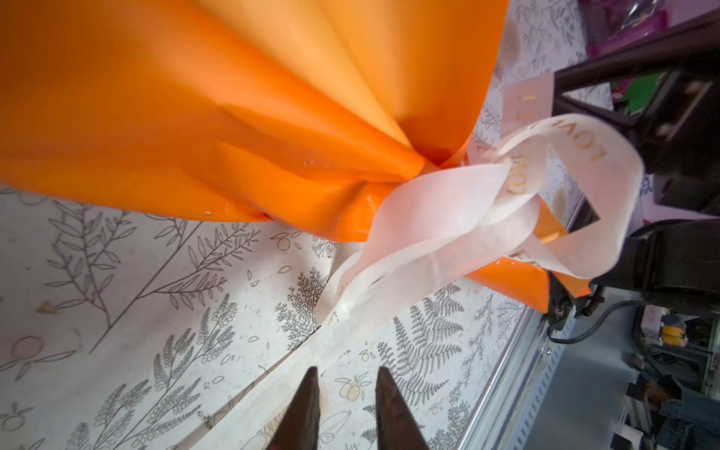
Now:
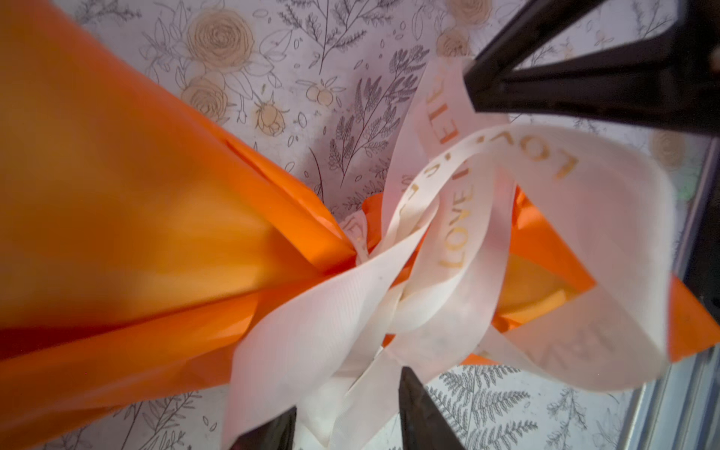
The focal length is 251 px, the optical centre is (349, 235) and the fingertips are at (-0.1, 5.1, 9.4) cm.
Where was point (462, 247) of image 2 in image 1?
[522, 185]
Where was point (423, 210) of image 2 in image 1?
[502, 155]
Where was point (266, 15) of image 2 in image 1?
out of view
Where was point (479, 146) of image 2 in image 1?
[549, 128]
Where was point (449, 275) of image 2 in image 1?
[515, 198]
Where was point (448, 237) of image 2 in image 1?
[510, 177]
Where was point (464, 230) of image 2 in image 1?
[524, 175]
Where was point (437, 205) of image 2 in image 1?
[509, 155]
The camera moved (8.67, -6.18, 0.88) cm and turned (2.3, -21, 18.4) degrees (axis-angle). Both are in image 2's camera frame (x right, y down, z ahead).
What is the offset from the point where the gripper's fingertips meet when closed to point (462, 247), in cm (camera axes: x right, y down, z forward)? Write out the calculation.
Same point in image 1: (522, 185)
Lens distortion: small
Corrected for the turn = (522, 185) rotated by (-2.3, 21, -18.4) degrees = (668, 85)
Shift in x = 668 - 462 = 206 px
Pixels from centre = 668 - 349 = 319 px
Depth = (focal length * move right - pixels from centre * move ahead) / shift = (251 * 8.67 - 319 * 0.88) / 206 = (2176.17 - 280.72) / 206 = 1895.45 / 206 = 9.2 cm
Right of the camera = (x - centre x) * depth / focal length = (462 - 349) * 9.2 / 251 = 4.1 cm
Down from the camera = (y - centre y) * depth / focal length = (247 - 235) * 9.2 / 251 = 0.4 cm
From the fingertips = (right, down, depth) - fingertips = (4.1, 0.4, 9.2) - (-0.1, 5.1, 9.4) = (4.2, -4.7, -0.2) cm
Is that point where the fingertips would close? no
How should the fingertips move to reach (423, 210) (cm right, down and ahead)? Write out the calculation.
Same point in image 1: (502, 155)
Lens distortion: small
Corrected for the turn = (502, 155) rotated by (-2.3, 21, -18.4) degrees = (616, 64)
Shift in x = 616 - 423 = 193 px
Pixels from centre = 616 - 349 = 267 px
Depth = (focal length * move right - pixels from centre * move ahead) / shift = (251 * 8.67 - 267 * 0.88) / 193 = (2176.17 - 234.96) / 193 = 1941.21 / 193 = 10.1 cm
Right of the camera = (x - centre x) * depth / focal length = (423 - 349) * 10.1 / 251 = 3.0 cm
Down from the camera = (y - centre y) * depth / focal length = (210 - 235) * 10.1 / 251 = -1.0 cm
From the fingertips = (right, down, depth) - fingertips = (3.0, -1.0, 10.1) - (-0.1, 5.1, 9.4) = (3.1, -6.1, 0.7) cm
Is that point where the fingertips would close? no
